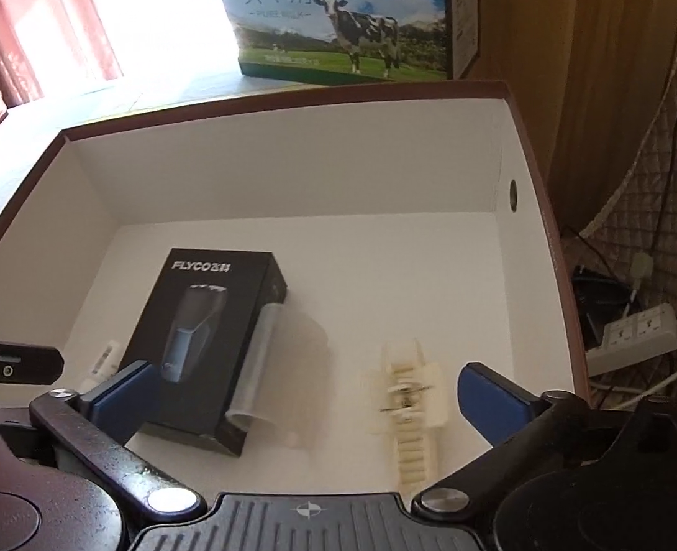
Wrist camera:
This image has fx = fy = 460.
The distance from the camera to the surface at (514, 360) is 10.8 inches.
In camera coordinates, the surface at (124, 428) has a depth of 4.0 inches.
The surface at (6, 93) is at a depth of 53.5 inches.
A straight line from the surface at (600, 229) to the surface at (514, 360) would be 23.8 inches long.
